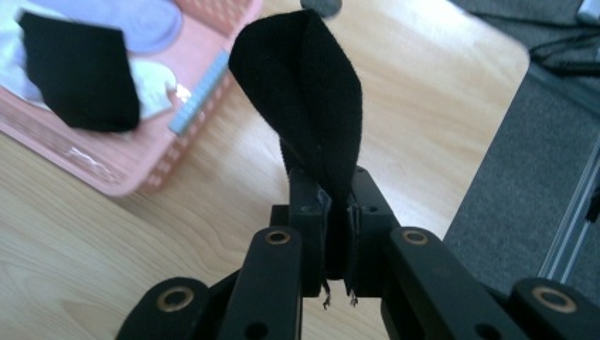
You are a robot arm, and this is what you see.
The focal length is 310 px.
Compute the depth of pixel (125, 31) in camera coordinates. 33.4cm
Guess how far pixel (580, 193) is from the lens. 100.4cm
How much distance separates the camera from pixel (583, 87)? 107.4cm
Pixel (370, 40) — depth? 35.2cm
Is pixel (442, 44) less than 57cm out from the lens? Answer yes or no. Yes
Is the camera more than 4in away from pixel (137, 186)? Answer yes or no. Yes
